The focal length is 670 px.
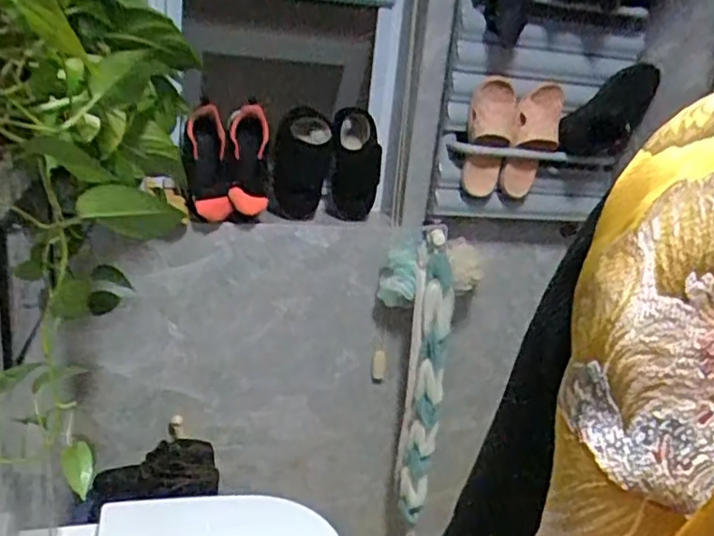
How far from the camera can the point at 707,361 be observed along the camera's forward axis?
7.49 inches

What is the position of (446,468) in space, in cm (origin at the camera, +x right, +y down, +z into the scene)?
(23.4, 52.3, 175.3)

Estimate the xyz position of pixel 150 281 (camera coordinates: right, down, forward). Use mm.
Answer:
(-449, 30, 1458)

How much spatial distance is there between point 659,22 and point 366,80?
670mm

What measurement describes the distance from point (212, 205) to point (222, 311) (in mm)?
260

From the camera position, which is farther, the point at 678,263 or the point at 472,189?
the point at 472,189

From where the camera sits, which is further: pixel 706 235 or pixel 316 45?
pixel 316 45

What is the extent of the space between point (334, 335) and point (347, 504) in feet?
1.662

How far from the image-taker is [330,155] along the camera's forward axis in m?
1.719

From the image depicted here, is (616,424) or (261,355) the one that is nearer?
(616,424)

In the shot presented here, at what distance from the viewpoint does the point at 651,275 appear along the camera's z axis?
0.659 ft

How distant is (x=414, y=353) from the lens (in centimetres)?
156.8

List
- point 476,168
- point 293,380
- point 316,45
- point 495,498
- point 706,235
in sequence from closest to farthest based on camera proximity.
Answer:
point 706,235, point 495,498, point 316,45, point 476,168, point 293,380

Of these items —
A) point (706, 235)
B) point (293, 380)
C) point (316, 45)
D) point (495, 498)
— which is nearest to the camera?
point (706, 235)

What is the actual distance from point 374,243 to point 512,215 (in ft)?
1.118

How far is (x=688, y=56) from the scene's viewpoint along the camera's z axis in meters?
1.296

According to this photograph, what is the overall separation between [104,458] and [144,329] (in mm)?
322

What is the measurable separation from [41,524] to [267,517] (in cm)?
42.9

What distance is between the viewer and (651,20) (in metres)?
1.414

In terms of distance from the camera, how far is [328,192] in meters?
1.621

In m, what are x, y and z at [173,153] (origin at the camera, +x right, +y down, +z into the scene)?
(-0.261, -0.164, 0.956)

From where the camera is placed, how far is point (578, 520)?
203mm

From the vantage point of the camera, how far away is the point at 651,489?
194 millimetres
